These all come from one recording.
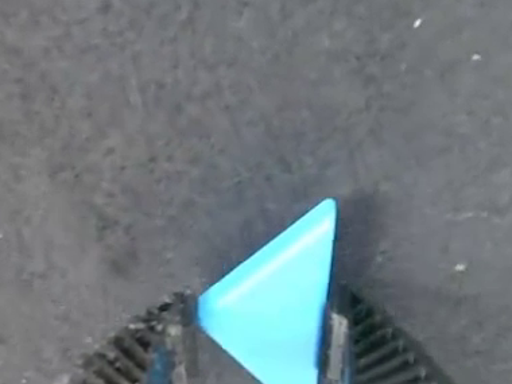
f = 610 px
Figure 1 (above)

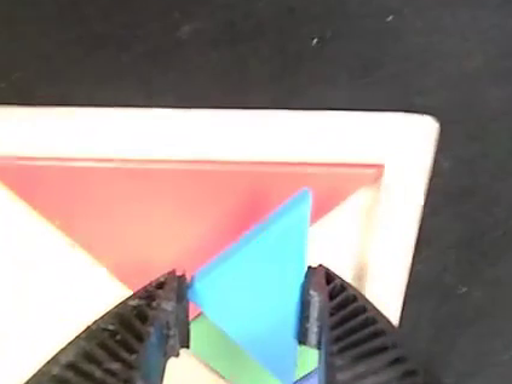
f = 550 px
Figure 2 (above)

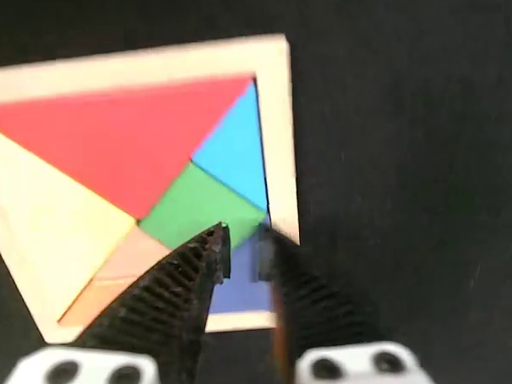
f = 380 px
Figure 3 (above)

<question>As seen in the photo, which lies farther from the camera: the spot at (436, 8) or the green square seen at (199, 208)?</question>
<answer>The green square seen at (199, 208).</answer>
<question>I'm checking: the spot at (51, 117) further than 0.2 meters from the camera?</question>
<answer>No.</answer>
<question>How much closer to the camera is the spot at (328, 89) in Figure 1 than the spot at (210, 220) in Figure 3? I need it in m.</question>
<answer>0.040 meters.</answer>
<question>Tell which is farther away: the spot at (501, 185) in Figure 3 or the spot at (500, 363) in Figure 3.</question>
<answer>The spot at (500, 363) in Figure 3.</answer>
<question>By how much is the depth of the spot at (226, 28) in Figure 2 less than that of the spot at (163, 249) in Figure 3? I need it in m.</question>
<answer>0.036 meters.</answer>
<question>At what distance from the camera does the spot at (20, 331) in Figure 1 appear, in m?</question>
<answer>0.139 meters.</answer>
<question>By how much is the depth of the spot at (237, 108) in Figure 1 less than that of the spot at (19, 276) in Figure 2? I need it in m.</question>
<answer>0.035 meters.</answer>
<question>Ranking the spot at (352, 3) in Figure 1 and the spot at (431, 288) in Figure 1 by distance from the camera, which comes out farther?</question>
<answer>The spot at (431, 288) in Figure 1.</answer>
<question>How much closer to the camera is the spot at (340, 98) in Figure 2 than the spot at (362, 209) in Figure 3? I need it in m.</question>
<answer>0.025 meters.</answer>
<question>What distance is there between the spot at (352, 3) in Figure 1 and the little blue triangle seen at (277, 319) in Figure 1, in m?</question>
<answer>0.059 meters.</answer>
